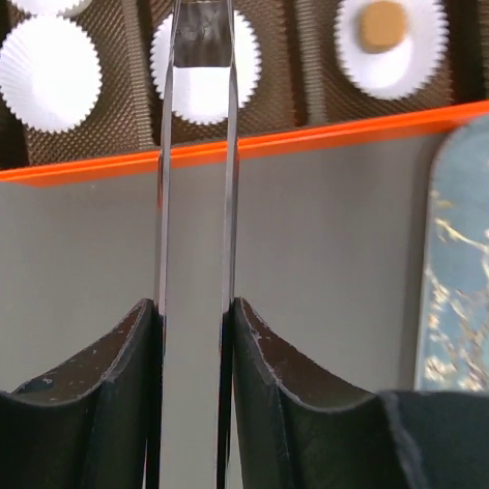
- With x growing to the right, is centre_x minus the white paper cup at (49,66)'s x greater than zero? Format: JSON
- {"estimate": "yes"}
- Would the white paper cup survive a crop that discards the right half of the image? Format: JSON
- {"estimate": "yes"}
